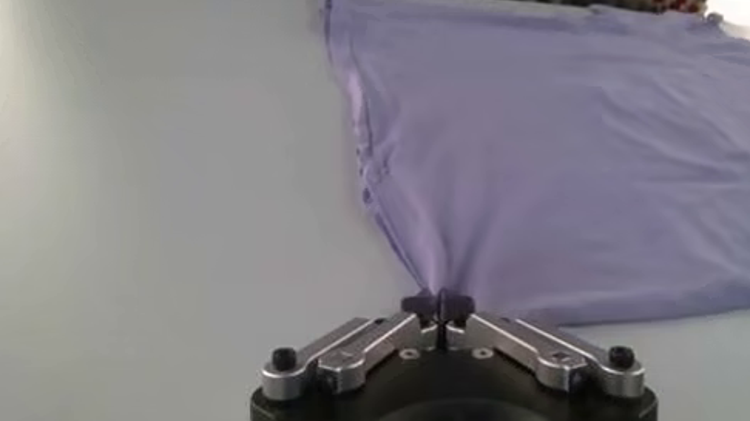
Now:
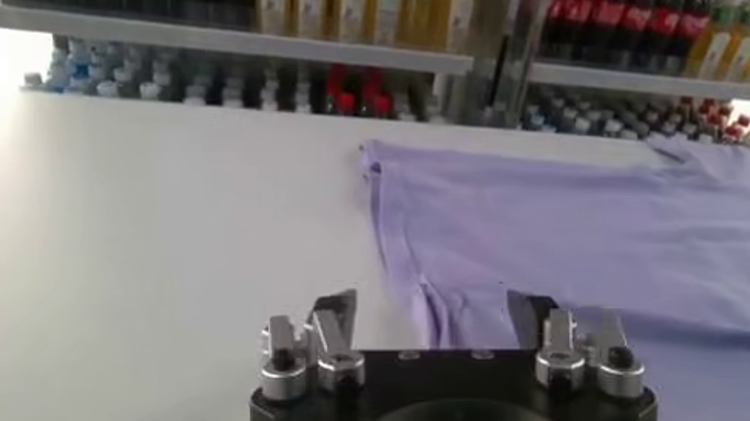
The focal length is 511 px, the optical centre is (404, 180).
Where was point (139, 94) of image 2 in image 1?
out of view
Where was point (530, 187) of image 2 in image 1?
[462, 33]
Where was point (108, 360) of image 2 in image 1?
[104, 123]
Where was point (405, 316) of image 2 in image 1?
[338, 109]
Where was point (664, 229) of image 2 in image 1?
[576, 66]
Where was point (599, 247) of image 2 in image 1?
[514, 75]
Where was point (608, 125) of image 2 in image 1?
hidden
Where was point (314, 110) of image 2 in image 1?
hidden
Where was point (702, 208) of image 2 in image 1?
[617, 56]
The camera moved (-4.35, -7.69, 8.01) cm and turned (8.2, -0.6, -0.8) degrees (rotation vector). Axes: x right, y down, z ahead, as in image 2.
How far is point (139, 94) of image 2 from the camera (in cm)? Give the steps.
Match in image 1: out of view, so can't triangulate
Depth ≈ 99.3 cm
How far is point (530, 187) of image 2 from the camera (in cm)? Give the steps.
Match in image 1: (462, 33)
Lens distortion: small
Corrected for the turn = (462, 33) rotated by (-8.2, 0.6, 0.8) degrees = (467, 110)
Parallax in y = 110 - 187 = -77 px
Pixels from centre = 110 - 180 = -70 px
Depth = (focal length * move down - pixels from centre * move ahead) / parallax = (511 * (-7.69) - (-70) * 8.01) / (-77) = (-3929.59 - (-560.7)) / (-77) = -3368.89 / (-77) = 43.8 cm
